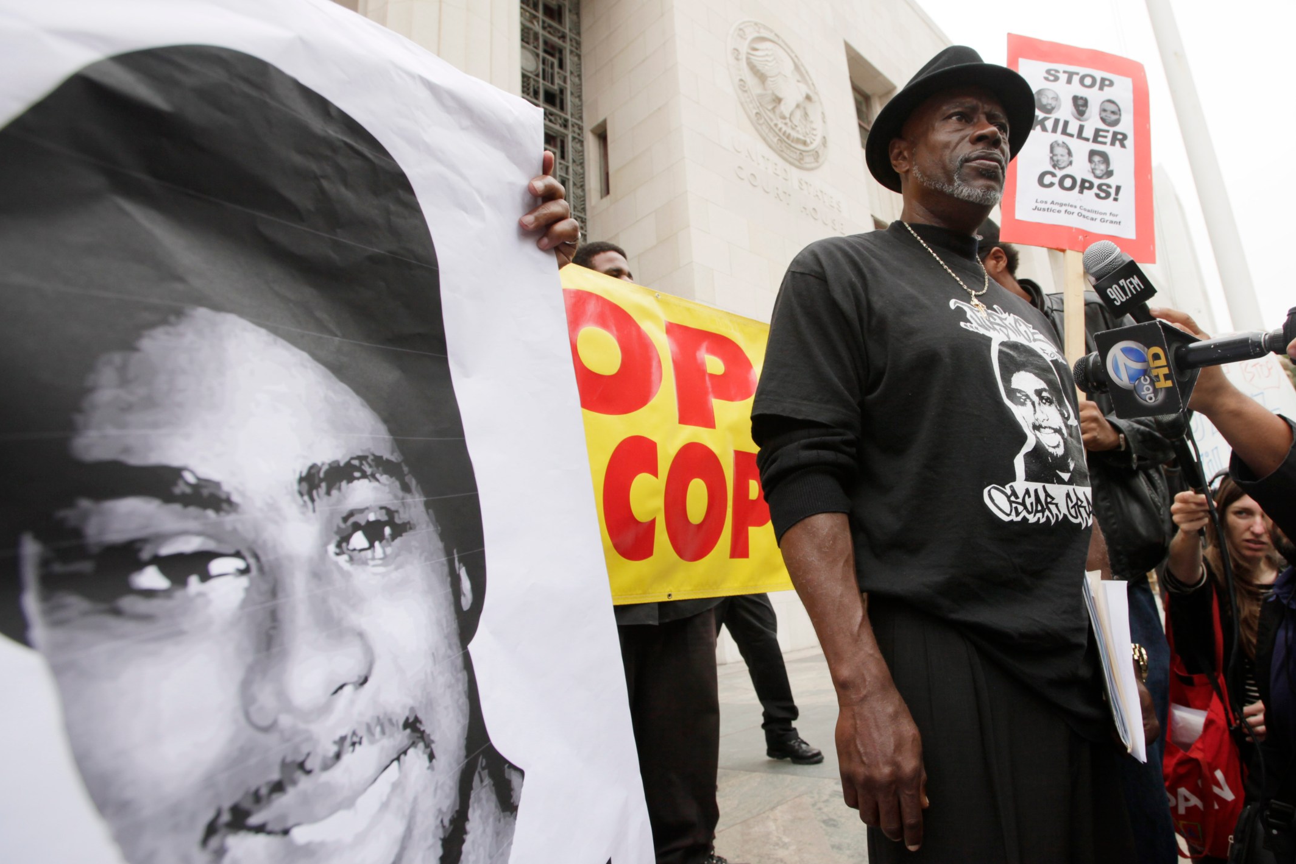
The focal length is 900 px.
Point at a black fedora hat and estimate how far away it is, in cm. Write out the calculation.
Position in the image: (948, 78)
Endpoints: (867, 136), (1022, 77)
Size in pixels = √((1022 - 867)² + (136 - 77)²) = 166 px
Real size ≈ 23.5 cm
Depth = focal length × real size / size in pixels = 900 × 23.5 / 166 = 127.4 cm
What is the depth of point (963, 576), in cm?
94.0
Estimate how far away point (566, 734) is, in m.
0.830
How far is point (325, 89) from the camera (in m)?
0.834
